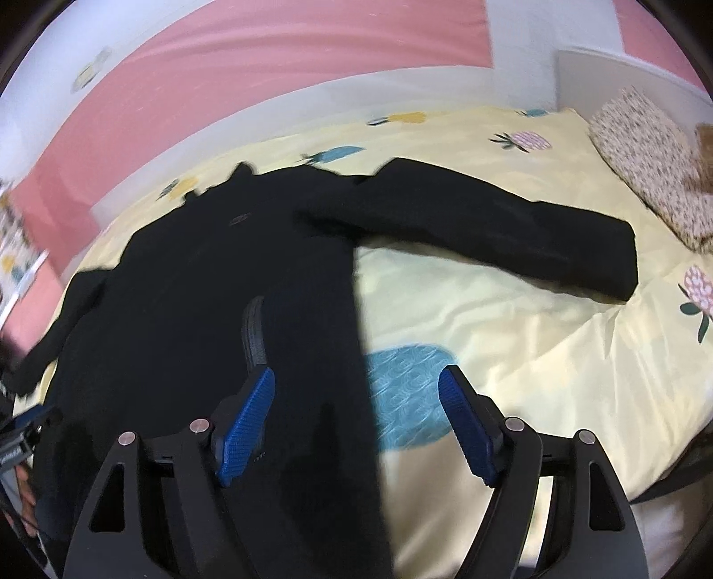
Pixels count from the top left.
measured distance the point at (270, 168) to the point at (424, 154) (m):
0.382
measured distance the point at (418, 489) to the point at (578, 342) (m):
0.177
measured distance the point at (449, 137) to the point at (252, 258) (m):
0.569
deeper object, the point at (270, 168) vs the point at (288, 230):
point at (270, 168)
measured depth of the point at (578, 342) (m):
0.176
depth to the point at (418, 489) (m):
0.139
